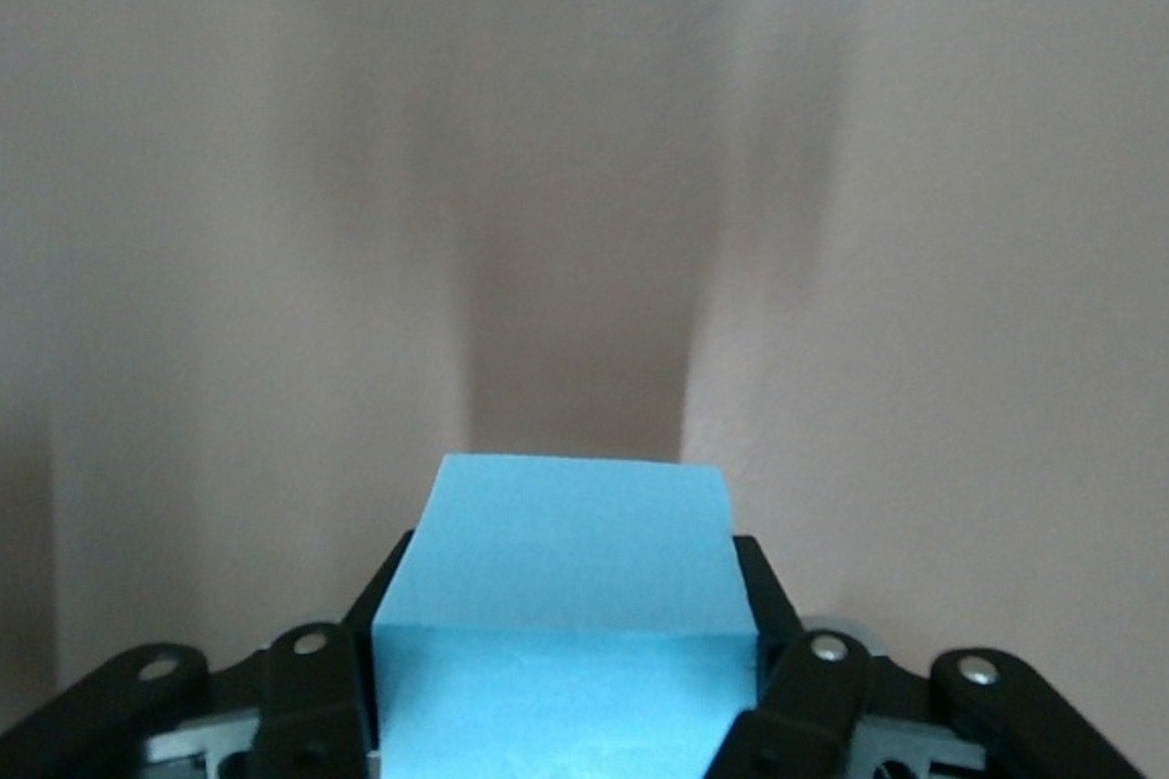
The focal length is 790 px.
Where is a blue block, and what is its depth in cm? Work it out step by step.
Pixel: (564, 628)
Endpoints: (376, 617), (752, 617)
Size in the image = 752 - 376 = 376 px
Actual size ≈ 5.7 cm
Distance from the camera = focal length × actual size / size in the image = 790 × 5.7 / 376 = 12.0 cm
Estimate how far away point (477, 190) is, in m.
0.211
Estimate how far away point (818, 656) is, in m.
0.112
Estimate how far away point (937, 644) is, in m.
0.238
